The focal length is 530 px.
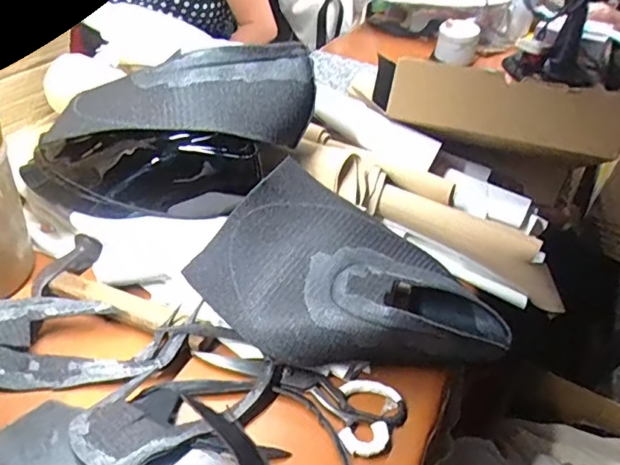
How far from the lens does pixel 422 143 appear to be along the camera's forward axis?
61.5 cm

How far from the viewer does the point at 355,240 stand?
0.504 m

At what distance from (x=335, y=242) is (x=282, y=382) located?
13.7 cm

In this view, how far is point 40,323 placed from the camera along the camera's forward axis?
18.93 inches

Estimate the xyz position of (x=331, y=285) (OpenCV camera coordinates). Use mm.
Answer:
(19, 47, 461)

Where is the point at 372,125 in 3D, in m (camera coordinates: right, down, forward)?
(0.074, -0.126, 0.620)

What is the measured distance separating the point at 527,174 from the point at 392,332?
1.461 feet

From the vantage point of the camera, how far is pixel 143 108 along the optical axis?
493 mm

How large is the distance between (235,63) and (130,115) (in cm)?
11.1

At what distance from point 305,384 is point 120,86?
345mm

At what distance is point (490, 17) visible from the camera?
1087 mm

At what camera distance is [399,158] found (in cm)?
60.5

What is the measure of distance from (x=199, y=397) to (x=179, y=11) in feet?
2.534

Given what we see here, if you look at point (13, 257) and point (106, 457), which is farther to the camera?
point (13, 257)

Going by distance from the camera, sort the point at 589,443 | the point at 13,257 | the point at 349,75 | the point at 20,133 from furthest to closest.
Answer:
the point at 349,75
the point at 589,443
the point at 20,133
the point at 13,257

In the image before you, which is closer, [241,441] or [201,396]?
[241,441]

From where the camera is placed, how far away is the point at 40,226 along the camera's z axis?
0.577 meters

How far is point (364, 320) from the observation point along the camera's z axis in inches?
16.98

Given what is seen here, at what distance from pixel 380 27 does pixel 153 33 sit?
66.8 cm

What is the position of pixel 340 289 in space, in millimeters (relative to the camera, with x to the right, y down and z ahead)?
(26, 50, 458)

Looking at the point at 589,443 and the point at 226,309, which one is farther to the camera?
the point at 589,443

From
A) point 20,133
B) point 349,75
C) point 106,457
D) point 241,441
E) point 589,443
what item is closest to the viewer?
point 241,441

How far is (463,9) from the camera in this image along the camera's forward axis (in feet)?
3.395
